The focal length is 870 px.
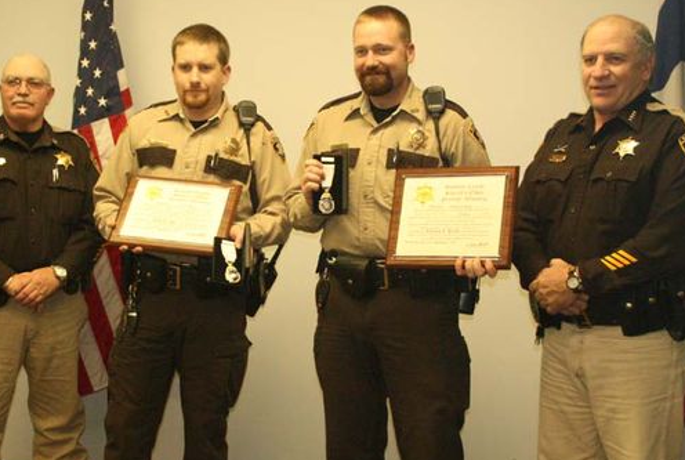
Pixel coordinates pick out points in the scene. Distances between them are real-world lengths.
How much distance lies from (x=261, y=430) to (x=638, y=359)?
2172mm

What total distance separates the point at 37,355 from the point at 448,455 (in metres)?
1.88

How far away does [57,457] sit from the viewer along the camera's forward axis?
12.5ft

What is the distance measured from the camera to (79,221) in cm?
382

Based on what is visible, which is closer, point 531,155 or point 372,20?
point 372,20

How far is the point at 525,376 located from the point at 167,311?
174 cm

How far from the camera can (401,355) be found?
300 centimetres

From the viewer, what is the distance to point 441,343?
3.01 meters

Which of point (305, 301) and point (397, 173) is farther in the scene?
point (305, 301)

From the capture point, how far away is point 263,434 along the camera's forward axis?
439 centimetres

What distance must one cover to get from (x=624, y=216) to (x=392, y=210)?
761 mm

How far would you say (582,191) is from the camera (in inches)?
116

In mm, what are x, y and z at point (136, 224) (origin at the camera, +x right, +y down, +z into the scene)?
(-778, -21, 3246)

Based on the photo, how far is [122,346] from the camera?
3.34 metres

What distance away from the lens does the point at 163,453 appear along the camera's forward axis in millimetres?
4518

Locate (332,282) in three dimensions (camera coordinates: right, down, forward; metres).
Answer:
(-0.04, 0.19, 3.15)

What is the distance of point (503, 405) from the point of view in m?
4.09

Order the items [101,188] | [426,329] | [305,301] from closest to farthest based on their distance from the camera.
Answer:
1. [426,329]
2. [101,188]
3. [305,301]

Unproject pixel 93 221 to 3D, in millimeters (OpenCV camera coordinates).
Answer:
(-1111, -37, 3833)

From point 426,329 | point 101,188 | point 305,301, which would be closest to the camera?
point 426,329

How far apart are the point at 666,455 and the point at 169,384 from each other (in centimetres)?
184

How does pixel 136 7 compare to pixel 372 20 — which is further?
pixel 136 7

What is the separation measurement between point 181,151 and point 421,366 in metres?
1.29
